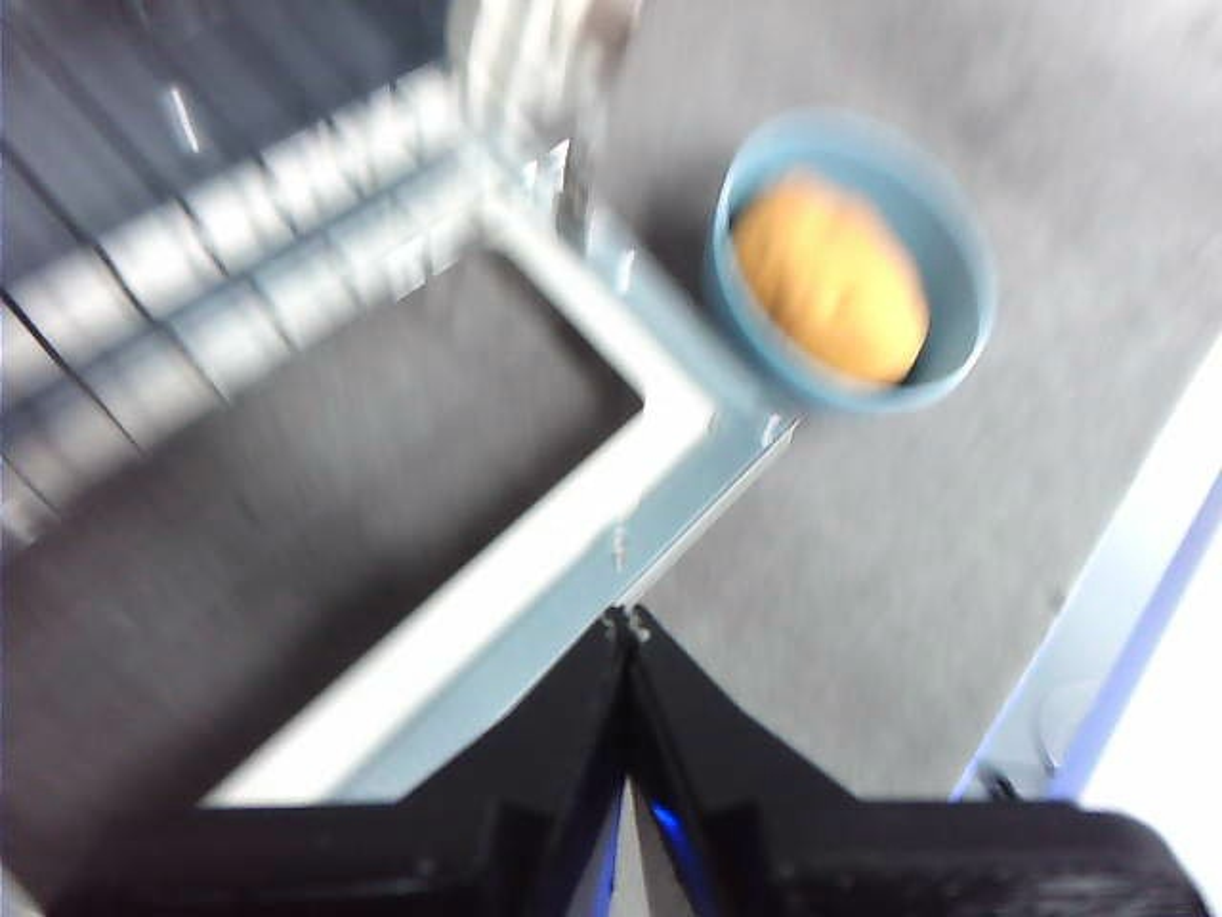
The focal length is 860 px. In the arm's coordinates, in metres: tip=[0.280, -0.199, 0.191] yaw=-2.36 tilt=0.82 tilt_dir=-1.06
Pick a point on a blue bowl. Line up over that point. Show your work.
Blue bowl: at (863, 157)
Where the gripper would land: (477, 776)
Error right in the image ~ 0.141 m
Error up in the image ~ 0.246 m
Image right, in the arm's axes = (cos(yaw), sin(yaw)) = (cos(-2.36), sin(-2.36)) = (-0.710, -0.704)
Image up, in the arm's axes = (-sin(yaw), cos(yaw)) = (0.704, -0.710)
Move = error right * image right + error up * image up = 0.141 * (-0.710, -0.704) + 0.246 * (0.704, -0.710) = (0.073, -0.274) m
New position = tip + move = (0.280, -0.199) + (0.073, -0.274) = (0.353, -0.473) m
Distance to move = sqrt(0.073**2 + (-0.274)**2) = 0.284 m
Lined up before moving (within 0.02 m)? 0.284 >= 0.02, so no
